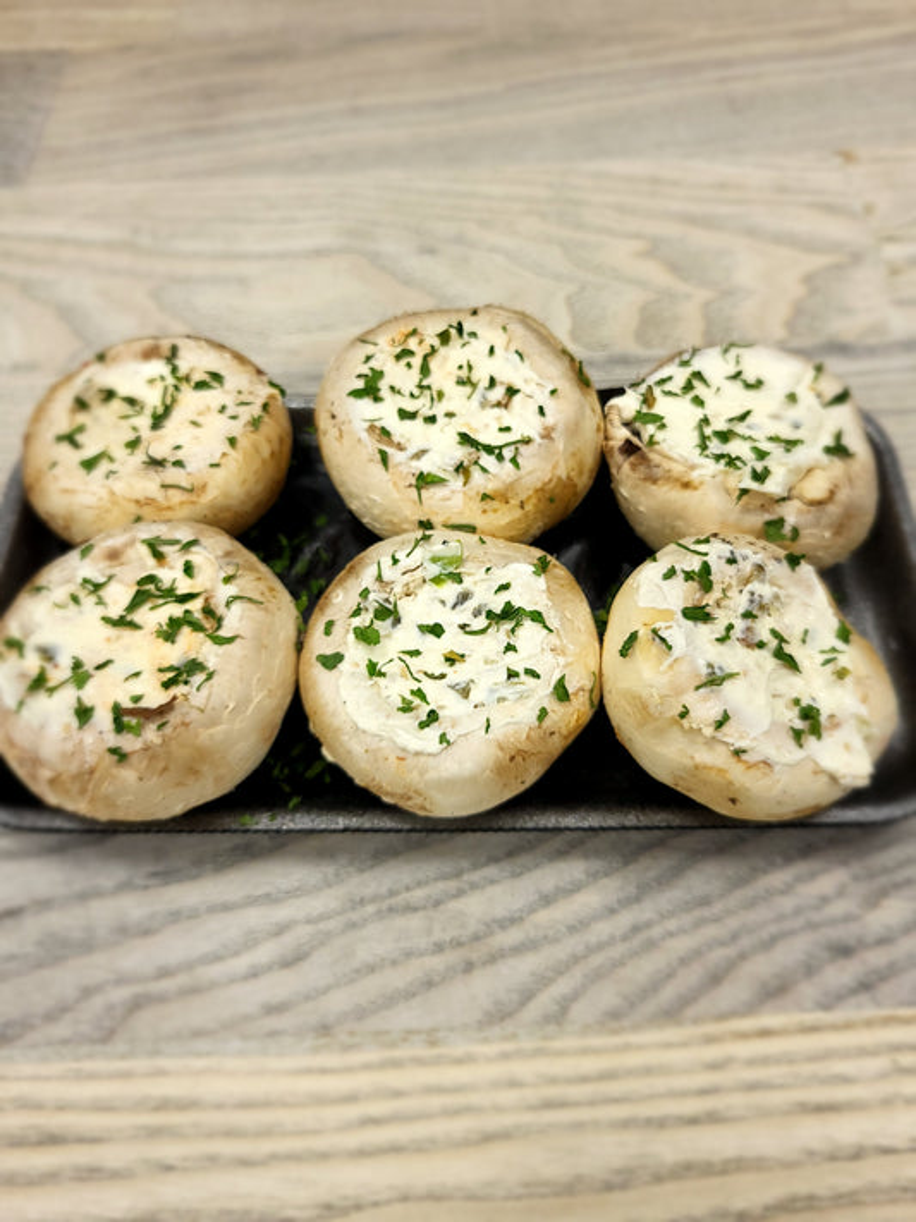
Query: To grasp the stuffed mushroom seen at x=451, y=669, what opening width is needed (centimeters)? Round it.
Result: 6 cm.
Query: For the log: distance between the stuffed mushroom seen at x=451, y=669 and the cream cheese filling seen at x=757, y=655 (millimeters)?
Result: 64 mm.
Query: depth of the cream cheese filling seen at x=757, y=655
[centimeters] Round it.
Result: 26 cm.
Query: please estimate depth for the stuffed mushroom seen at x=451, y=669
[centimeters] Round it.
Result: 27 cm.
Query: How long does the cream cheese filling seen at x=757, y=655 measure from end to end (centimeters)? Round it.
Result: 6 cm.
